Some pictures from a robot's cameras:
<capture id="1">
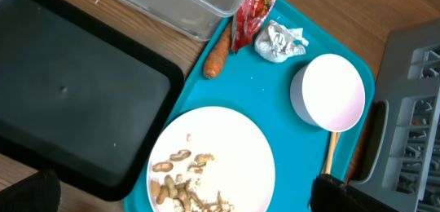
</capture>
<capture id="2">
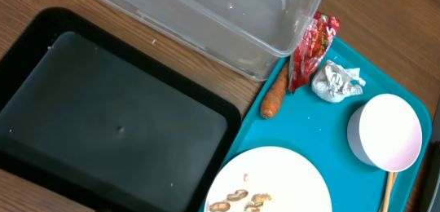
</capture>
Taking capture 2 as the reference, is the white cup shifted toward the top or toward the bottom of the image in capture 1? Toward the top.
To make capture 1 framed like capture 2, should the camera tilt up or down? Up.
